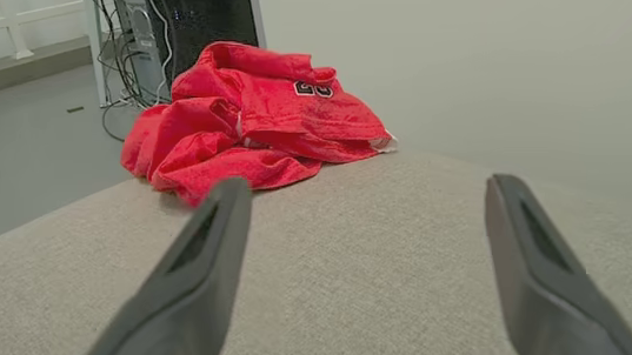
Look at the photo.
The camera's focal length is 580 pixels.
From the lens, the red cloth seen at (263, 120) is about 18.8in away.
